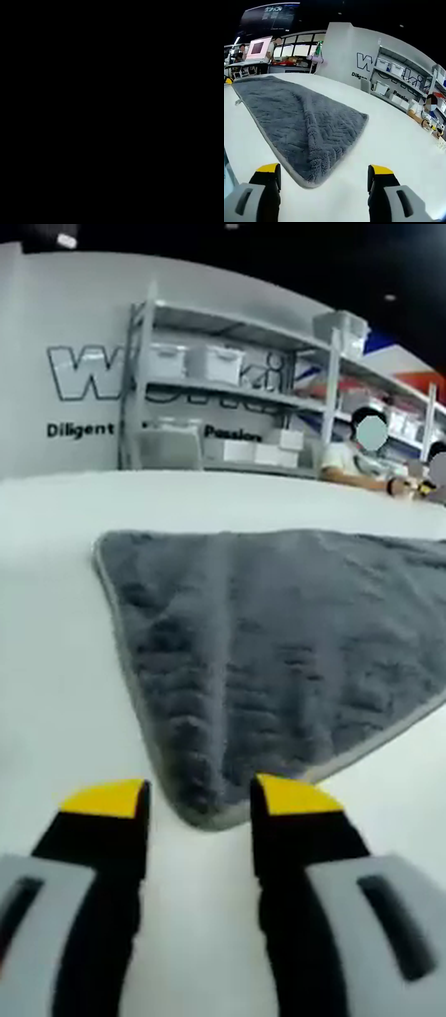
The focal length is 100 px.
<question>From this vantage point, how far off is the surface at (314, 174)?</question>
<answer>The depth is 11.7 cm.</answer>
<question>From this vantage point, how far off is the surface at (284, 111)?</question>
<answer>The depth is 24.1 cm.</answer>
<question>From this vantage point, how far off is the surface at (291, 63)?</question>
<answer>The depth is 219.4 cm.</answer>
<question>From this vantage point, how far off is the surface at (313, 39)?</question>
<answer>The depth is 325.1 cm.</answer>
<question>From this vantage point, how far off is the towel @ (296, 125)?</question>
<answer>The depth is 20.8 cm.</answer>
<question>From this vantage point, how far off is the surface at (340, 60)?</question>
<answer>The depth is 260.8 cm.</answer>
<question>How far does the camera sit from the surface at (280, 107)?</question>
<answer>The camera is 25.1 cm from the surface at (280, 107).</answer>
